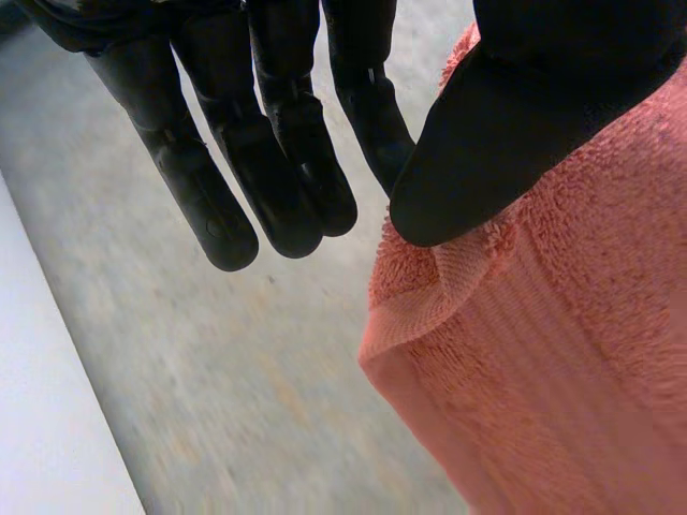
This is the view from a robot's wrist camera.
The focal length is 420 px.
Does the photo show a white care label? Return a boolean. False
